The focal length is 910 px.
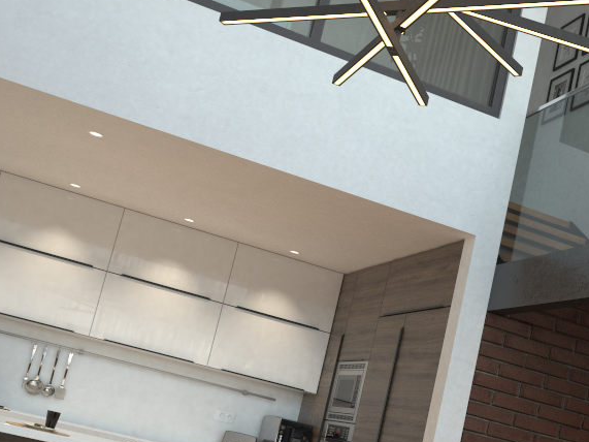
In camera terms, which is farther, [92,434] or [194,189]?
[92,434]

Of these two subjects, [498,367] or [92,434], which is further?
[92,434]

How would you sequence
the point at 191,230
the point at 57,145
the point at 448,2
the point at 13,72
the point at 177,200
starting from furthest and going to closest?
the point at 191,230
the point at 177,200
the point at 57,145
the point at 13,72
the point at 448,2

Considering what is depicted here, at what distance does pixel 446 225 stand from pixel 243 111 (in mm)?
1271

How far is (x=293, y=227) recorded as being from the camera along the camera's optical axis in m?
5.96

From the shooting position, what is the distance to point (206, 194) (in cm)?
566

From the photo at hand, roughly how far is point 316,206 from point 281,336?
179 cm

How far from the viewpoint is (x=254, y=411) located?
6975 mm

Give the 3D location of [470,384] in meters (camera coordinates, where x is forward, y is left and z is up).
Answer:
(4.93, -0.97, -0.89)

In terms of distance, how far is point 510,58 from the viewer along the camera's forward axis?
2.53 meters

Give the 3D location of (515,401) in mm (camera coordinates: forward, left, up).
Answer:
(4993, -1229, -1000)

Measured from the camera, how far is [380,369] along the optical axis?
5.80m

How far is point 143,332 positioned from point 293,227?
55.4 inches

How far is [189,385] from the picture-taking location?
6860mm

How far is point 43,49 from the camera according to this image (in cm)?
452

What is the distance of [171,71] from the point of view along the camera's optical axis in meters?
4.69

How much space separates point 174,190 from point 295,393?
2.17 meters

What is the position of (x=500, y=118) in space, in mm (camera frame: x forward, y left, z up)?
(5246, -1183, 588)

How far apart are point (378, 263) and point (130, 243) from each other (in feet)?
5.80

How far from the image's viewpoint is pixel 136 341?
6483mm

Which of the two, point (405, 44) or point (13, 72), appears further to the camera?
point (405, 44)

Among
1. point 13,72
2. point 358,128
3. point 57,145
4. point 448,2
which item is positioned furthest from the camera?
point 57,145

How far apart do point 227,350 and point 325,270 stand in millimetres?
981
